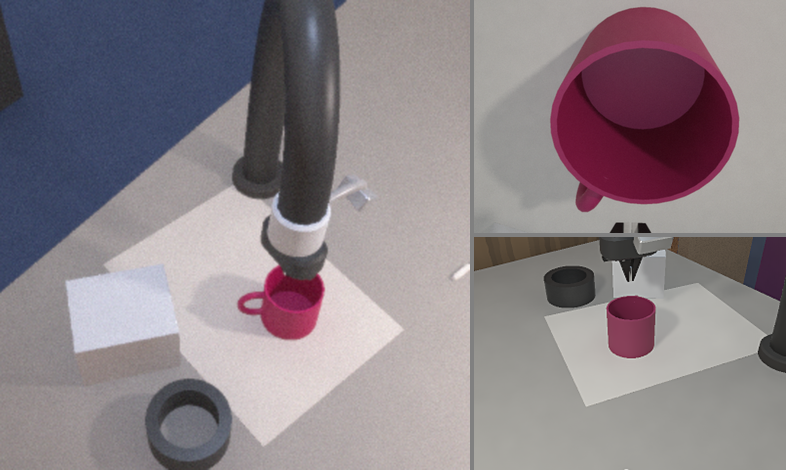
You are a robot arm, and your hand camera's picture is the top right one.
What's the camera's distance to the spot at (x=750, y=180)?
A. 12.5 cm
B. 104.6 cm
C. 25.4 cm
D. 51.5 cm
C

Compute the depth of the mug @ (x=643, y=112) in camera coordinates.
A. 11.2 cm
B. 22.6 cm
B

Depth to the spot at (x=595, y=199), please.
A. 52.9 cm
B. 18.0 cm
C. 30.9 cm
B

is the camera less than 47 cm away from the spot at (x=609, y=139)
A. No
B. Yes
B

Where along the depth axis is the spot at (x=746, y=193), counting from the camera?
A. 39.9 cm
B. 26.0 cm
B

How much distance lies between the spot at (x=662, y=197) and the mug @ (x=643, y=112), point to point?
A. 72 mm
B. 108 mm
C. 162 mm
A

